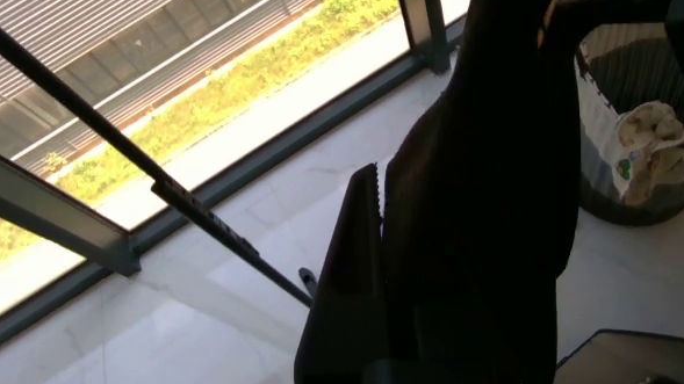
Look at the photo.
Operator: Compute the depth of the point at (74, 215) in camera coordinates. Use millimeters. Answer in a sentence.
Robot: The point at (74, 215) has a depth from the camera of 1110 mm.
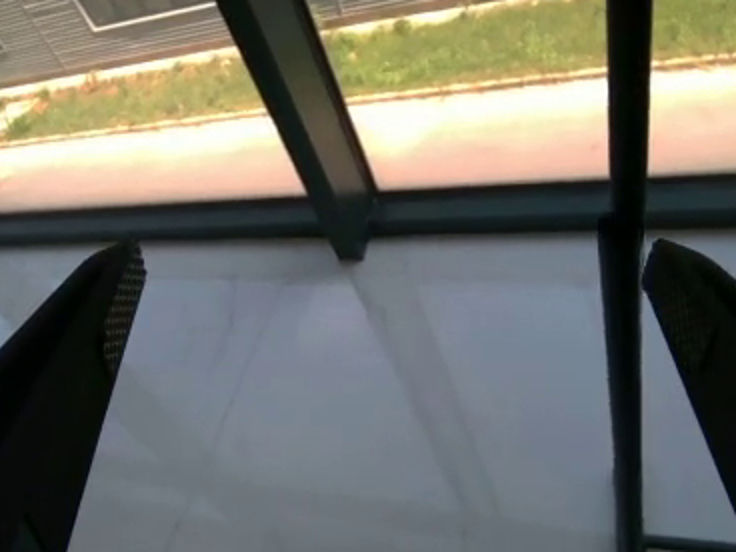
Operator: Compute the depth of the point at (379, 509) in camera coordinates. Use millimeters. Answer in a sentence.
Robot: The point at (379, 509) has a depth from the camera of 408 mm.
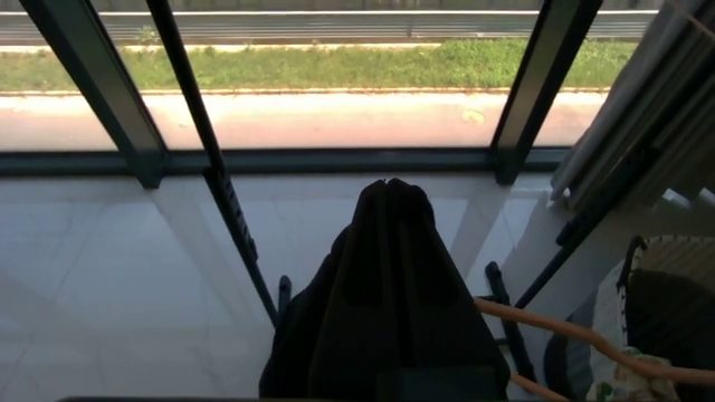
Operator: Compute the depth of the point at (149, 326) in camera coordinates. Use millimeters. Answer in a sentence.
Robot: The point at (149, 326) has a depth from the camera of 967 mm.
